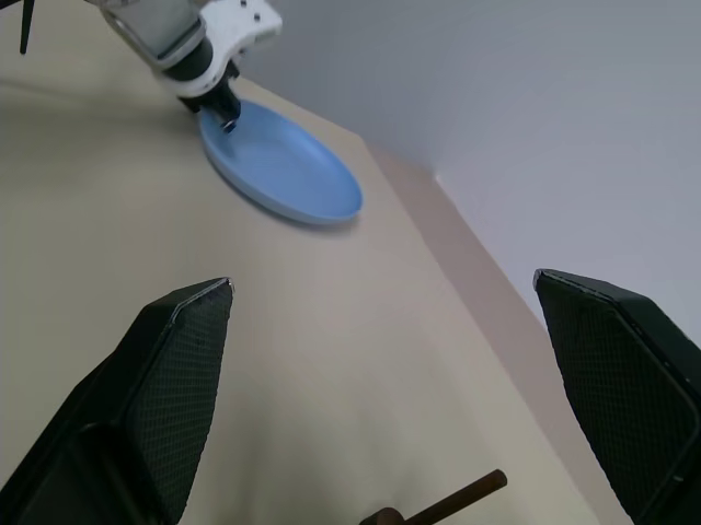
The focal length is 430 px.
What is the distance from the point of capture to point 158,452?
64 mm

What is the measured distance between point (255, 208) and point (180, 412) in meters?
0.331

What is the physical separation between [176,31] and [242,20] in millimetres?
70

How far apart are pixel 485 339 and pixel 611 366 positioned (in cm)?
44.6

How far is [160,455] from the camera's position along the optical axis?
64 millimetres

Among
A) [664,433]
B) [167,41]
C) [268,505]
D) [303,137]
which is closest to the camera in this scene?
[664,433]

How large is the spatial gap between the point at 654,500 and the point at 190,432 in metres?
0.074

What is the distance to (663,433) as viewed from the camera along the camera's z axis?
6.1 cm

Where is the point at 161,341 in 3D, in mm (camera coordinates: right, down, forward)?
(-28, 12, 67)

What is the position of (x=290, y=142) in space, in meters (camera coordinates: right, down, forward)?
(-0.066, -0.145, 0.525)

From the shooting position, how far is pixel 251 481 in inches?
8.50

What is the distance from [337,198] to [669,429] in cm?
44.5

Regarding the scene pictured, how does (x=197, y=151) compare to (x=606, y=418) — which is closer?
(x=606, y=418)

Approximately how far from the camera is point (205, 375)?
0.083 m

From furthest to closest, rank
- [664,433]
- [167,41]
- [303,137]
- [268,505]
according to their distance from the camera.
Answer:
[303,137], [167,41], [268,505], [664,433]

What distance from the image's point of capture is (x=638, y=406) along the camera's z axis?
2.61 inches

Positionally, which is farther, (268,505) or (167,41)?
(167,41)

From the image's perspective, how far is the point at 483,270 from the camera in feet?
2.132

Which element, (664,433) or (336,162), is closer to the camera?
(664,433)

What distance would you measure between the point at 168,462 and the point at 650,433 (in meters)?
0.074

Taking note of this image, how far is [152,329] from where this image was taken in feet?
0.226

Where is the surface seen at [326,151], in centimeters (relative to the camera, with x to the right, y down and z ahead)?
(-2.3, -14.0, 54.7)

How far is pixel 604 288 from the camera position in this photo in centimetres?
8.0
